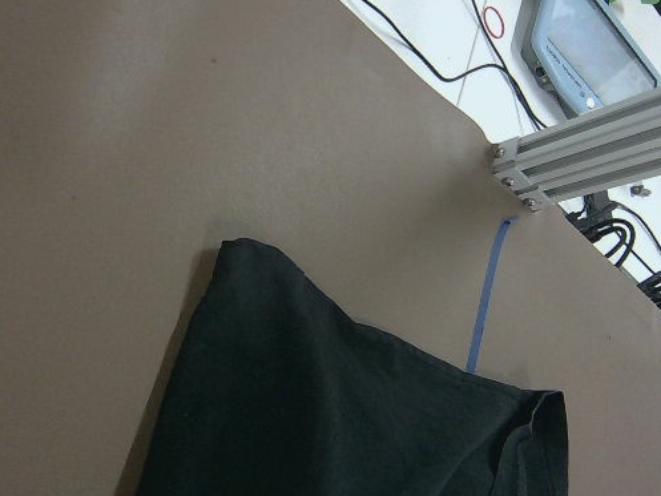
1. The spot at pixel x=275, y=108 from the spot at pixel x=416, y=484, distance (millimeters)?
263 millimeters
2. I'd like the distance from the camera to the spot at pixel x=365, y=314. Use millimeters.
416 millimeters
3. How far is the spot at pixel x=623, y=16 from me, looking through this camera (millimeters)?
1050 millimeters
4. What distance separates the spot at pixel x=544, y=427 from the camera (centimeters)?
49.7 centimeters
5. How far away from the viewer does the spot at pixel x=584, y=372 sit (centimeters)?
57.5 centimeters
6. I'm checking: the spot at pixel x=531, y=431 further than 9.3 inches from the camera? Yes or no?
Yes
